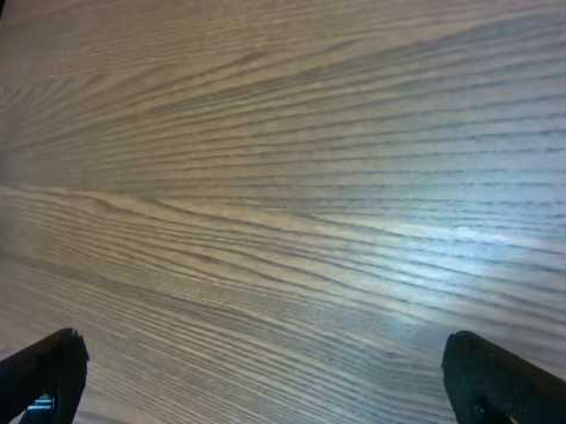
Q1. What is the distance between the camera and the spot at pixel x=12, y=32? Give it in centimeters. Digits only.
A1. 46.8

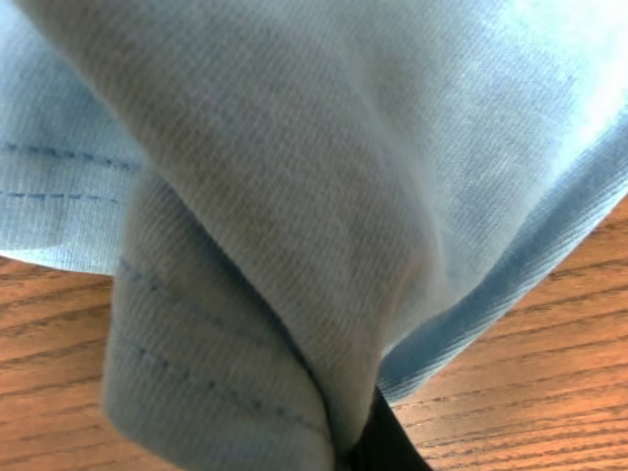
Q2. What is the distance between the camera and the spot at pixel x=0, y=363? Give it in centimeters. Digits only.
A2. 8.8

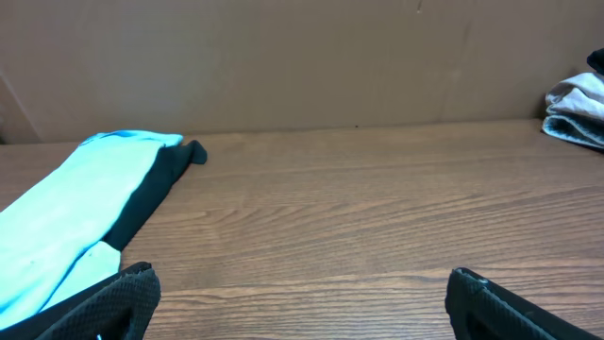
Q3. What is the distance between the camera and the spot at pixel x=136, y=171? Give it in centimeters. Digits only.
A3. 43.6

